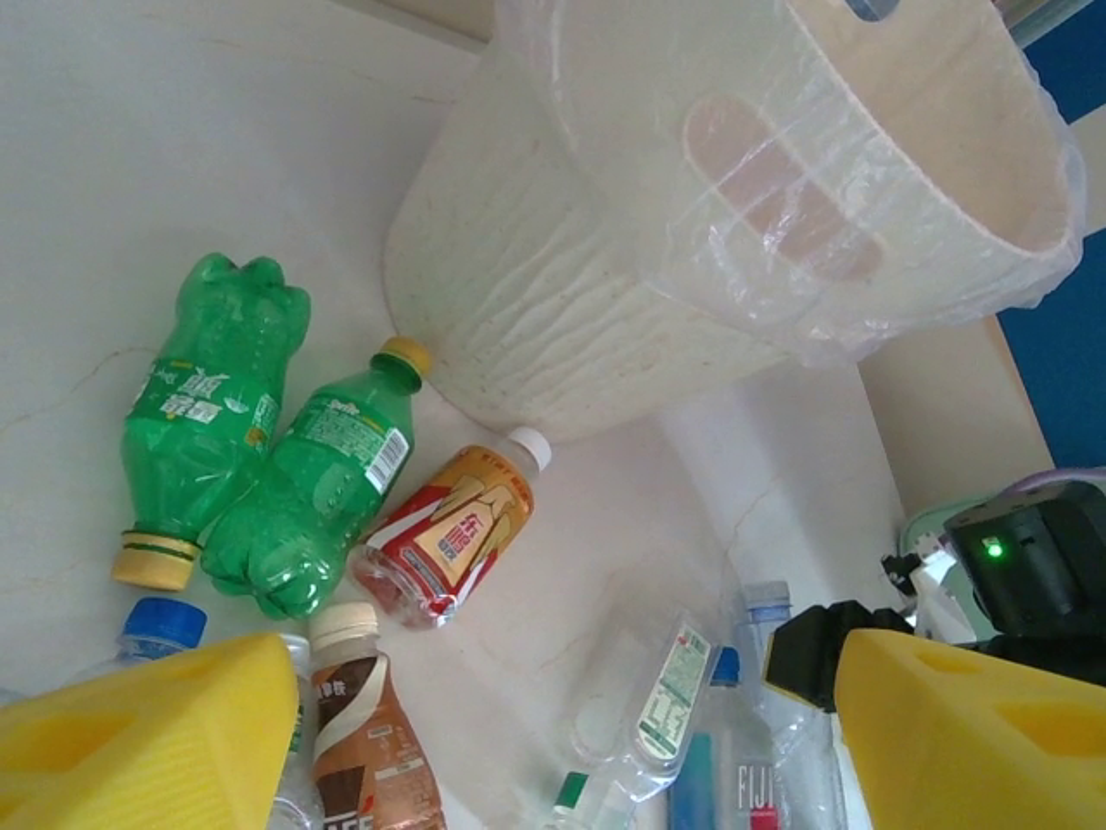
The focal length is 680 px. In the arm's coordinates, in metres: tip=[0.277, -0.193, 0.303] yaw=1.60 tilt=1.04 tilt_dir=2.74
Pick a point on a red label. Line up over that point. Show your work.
Red label: at (446, 536)
Where the gripper would land: (199, 720)
Gap right in the picture ≈ 0.088 m
Gap up in the picture ≈ 0.085 m
Picture right, in the arm's axes = (cos(yaw), sin(yaw)) = (cos(1.60), sin(1.60)) = (-0.029, 1.000)
Picture up, in the arm's axes = (-sin(yaw), cos(yaw)) = (-1.000, -0.029)
Move = gap right * picture right + gap up * picture up = 0.088 * (-0.029, 1.000) + 0.085 * (-1.000, -0.029) = (-0.088, 0.086) m
Target = tip + move = (0.277, -0.193) + (-0.088, 0.086) = (0.189, -0.107) m
Distance to move = sqrt((-0.088)^2 + 0.086^2) = 0.123 m
Lined up before the move (within 0.02 m)? 0.123 >= 0.02, so no
